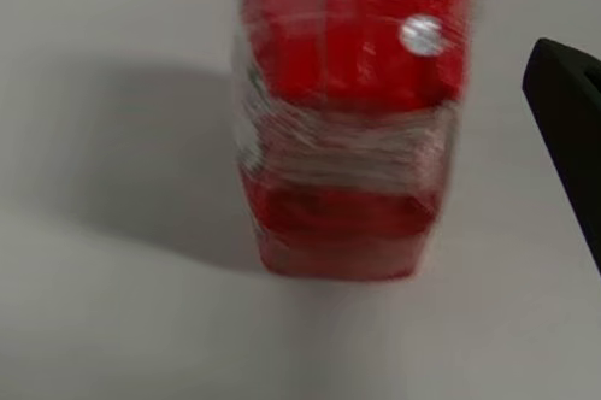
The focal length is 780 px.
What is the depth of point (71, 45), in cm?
22.1
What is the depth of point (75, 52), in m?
0.22
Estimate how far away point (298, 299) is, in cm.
17.7
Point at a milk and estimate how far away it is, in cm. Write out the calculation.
Pixel: (355, 54)
Opposite edges: (235, 43), (468, 57)
Size in pixels = √((468 − 235)² + (57 − 43)²) = 233 px
Actual size ≈ 3.3 cm
Depth = focal length × actual size ÷ size in pixels = 780 × 3.3 ÷ 233 = 11.0 cm
